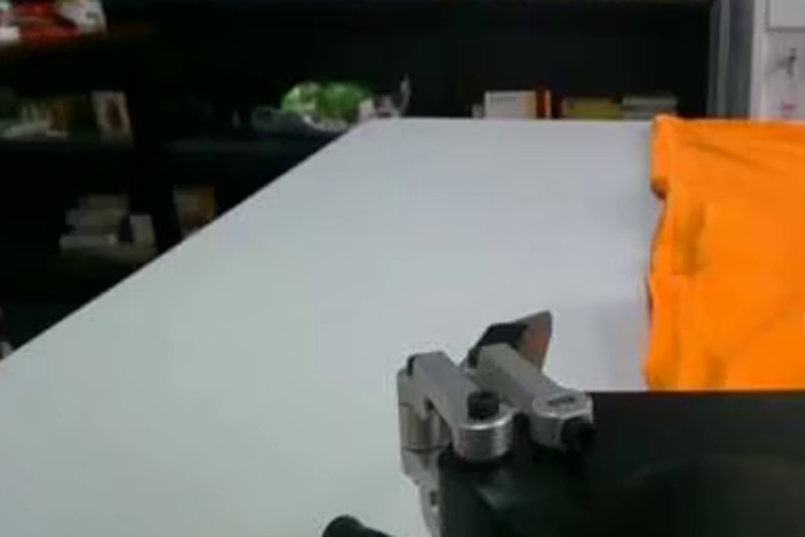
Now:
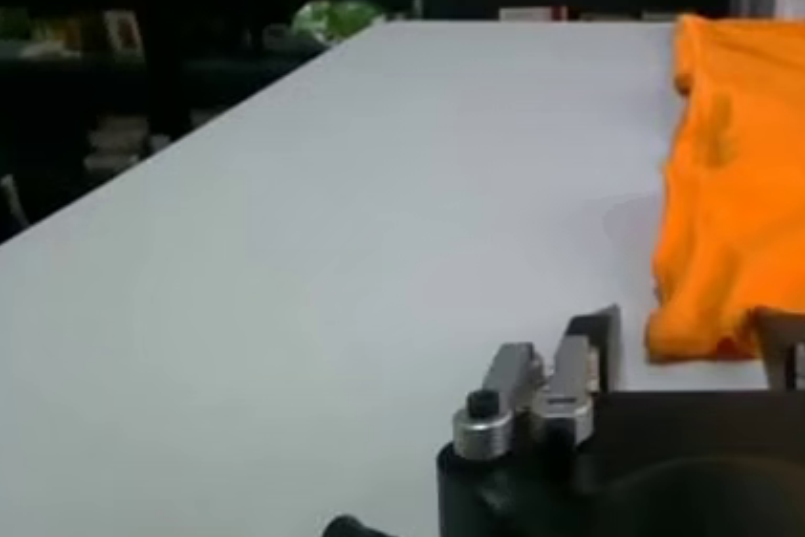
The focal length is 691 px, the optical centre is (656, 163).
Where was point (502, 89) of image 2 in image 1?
[488, 189]
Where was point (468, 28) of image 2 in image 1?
[455, 126]
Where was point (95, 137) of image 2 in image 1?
[72, 216]
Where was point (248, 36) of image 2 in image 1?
[236, 117]
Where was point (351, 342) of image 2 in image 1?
[349, 444]
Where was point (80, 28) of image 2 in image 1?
[68, 108]
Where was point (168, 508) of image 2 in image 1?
out of view
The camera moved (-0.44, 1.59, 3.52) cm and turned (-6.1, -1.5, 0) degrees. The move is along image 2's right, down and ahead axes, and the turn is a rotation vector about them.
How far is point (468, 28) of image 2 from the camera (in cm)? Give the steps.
In image 1: (455, 126)
Lens distortion: small
Corrected for the turn = (455, 126) rotated by (6.1, 1.5, 0) degrees = (472, 52)
Shift in y = 52 - 28 = 24 px
Pixels from centre = 52 - 163 = -111 px
Depth = (focal length * move down - pixels from centre * move ahead) / shift = (691 * 1.59 - (-111) * 3.52) / 24 = (1098.69 - (-390.72)) / 24 = 1489.41 / 24 = 62.1 cm
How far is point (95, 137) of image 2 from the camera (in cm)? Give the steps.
In image 1: (72, 216)
Lens distortion: too large to triangulate
Estimated depth: about 202.1 cm
